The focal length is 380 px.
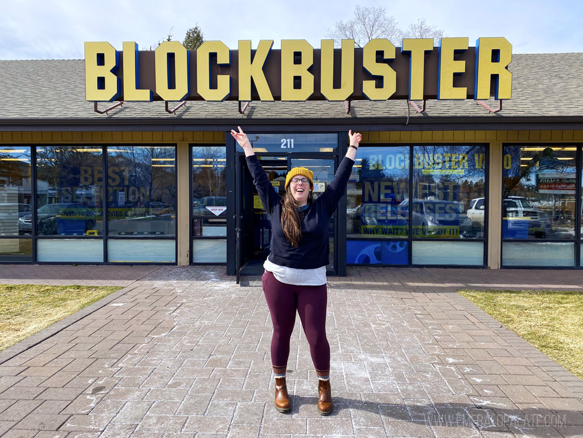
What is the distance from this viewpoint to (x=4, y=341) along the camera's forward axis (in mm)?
4305

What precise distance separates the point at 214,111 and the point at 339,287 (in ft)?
15.7

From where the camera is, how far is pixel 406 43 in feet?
24.0

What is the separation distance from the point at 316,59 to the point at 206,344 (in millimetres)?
5723

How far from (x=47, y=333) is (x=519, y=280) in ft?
26.0

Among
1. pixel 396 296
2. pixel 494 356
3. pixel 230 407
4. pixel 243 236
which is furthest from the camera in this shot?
pixel 243 236

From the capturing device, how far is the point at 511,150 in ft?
28.1

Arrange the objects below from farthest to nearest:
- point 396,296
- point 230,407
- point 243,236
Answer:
point 243,236, point 396,296, point 230,407

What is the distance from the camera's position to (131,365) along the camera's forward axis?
3.69 meters

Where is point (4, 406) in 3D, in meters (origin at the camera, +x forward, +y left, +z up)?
(2.96, 2.23, -1.46)

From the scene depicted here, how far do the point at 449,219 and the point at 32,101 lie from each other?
407 inches

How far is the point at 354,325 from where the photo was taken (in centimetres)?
483

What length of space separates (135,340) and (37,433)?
5.56 feet

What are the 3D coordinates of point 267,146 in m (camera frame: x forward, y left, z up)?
(7.53, 0.48, 1.43)

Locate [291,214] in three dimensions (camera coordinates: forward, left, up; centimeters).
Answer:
(281, 0, 3)

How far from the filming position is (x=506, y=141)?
8477 mm

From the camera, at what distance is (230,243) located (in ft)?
25.0

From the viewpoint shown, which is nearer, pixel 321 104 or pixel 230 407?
pixel 230 407

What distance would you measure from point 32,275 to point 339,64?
24.4ft

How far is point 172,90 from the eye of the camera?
741 centimetres

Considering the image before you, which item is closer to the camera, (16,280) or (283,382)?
(283,382)

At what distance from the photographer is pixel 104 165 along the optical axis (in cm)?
882

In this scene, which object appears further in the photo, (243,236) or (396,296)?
(243,236)
